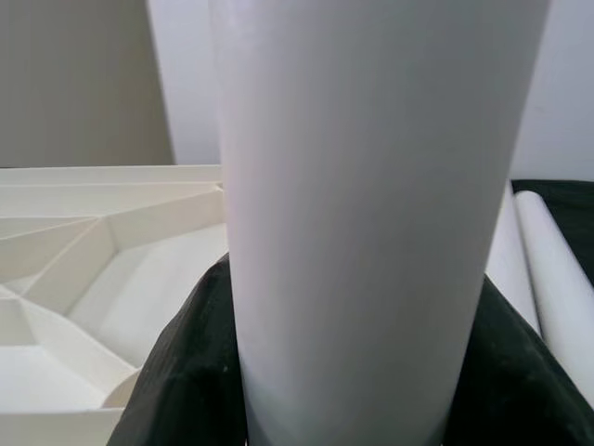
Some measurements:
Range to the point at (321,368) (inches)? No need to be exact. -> 2 inches.
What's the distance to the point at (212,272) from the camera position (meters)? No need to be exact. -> Looks like 0.07 meters.
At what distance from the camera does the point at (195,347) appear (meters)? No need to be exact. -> Around 0.06 meters.
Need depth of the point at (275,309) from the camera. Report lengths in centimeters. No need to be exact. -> Depth: 5 centimeters.
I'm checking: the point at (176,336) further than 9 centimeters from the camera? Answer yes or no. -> No
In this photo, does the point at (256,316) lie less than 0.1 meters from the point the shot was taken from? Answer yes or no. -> Yes
